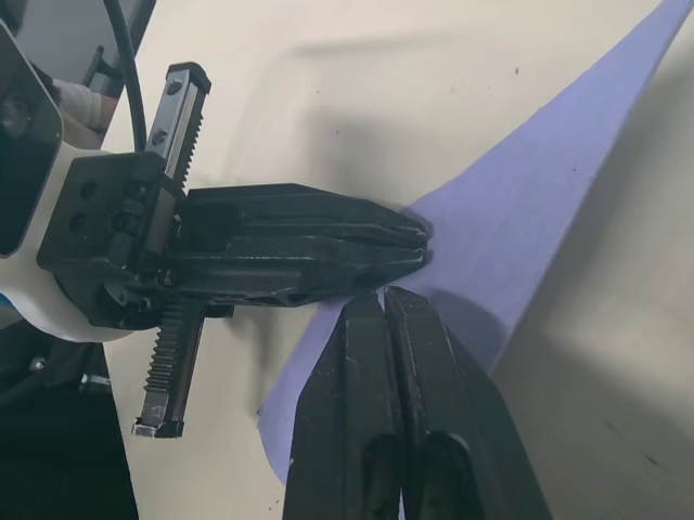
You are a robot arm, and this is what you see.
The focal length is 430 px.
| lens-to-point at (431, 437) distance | 5.8 cm. |
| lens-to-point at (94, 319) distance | 12.9 cm. |
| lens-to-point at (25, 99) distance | 10.5 cm. |
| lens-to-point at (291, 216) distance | 11.5 cm. |
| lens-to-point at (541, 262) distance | 8.7 cm. |
